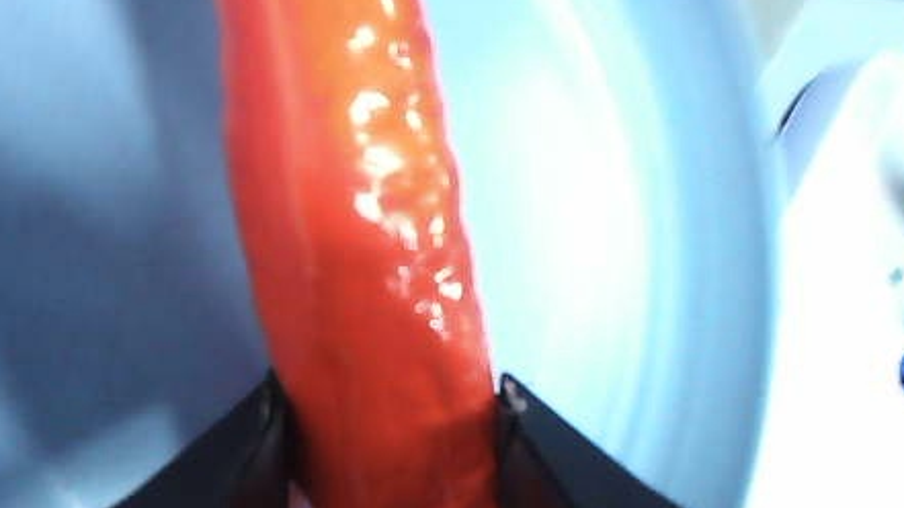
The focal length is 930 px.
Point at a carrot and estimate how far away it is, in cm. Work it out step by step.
Position in the image: (339, 146)
Endpoints: (242, 237), (459, 204)
Size in the image = √((459 − 242)² + (237 − 204)²) = 219 px
Actual size ≈ 2.8 cm
Distance from the camera = focal length × actual size ÷ size in the image = 930 × 2.8 ÷ 219 = 11.9 cm
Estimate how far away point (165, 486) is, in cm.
9.7
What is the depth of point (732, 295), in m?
0.27
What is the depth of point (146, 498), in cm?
9.4
